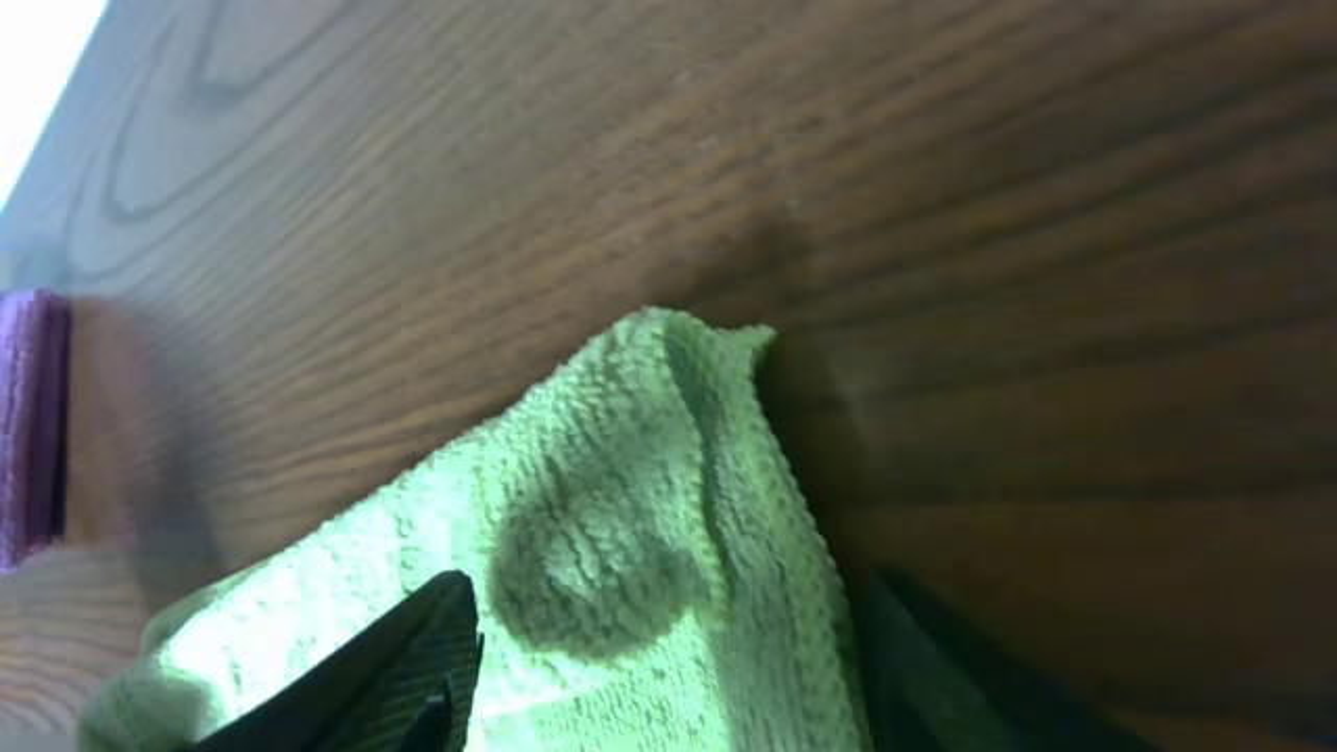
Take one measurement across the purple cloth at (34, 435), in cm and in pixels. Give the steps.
Actual span ≈ 13.8 cm
Endpoints: (34, 291), (34, 552)
Span in pixels = 552 − 291 = 261 px
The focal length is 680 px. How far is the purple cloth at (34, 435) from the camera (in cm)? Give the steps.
Depth = focal length × actual span / span in pixels = 680 × 13.8 / 261 = 36.0 cm
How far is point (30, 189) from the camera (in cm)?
42.8
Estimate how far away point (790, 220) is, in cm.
10.6
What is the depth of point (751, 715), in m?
0.092
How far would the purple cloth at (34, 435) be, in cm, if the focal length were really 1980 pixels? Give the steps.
Depth = focal length × actual span / span in pixels = 1980 × 13.8 / 261 = 104.7 cm
